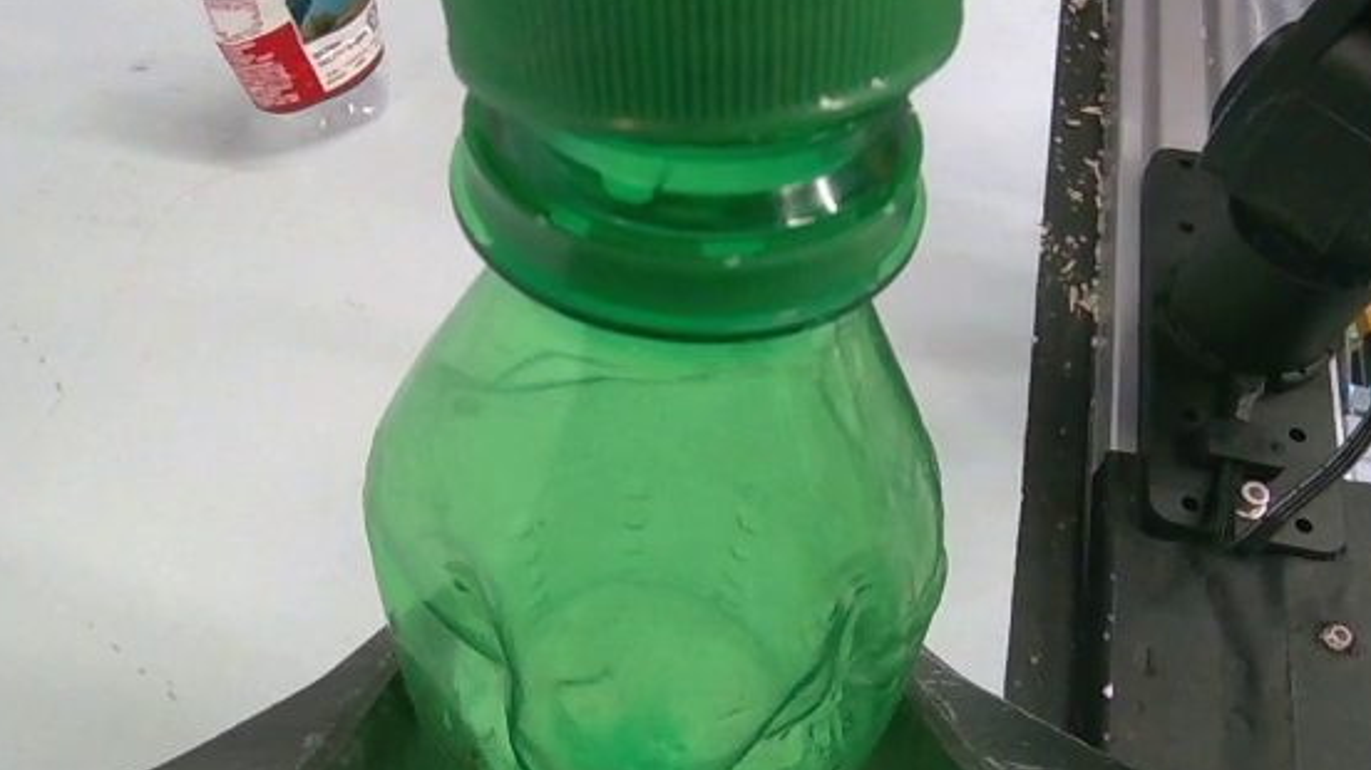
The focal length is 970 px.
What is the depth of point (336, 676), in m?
0.113
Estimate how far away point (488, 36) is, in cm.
5.8
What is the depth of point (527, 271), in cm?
7.0
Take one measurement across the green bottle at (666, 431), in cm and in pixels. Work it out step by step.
Real size: about 5.4 cm
Endpoints: (383, 421), (927, 442)
Size in the image = sqrt((927 - 383)^2 + (442 - 421)^2) = 544 px
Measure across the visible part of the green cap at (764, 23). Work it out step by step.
Real size: about 3.1 cm
Endpoints: (448, 23), (959, 23)
Size in the image = 959 - 448 = 511 px
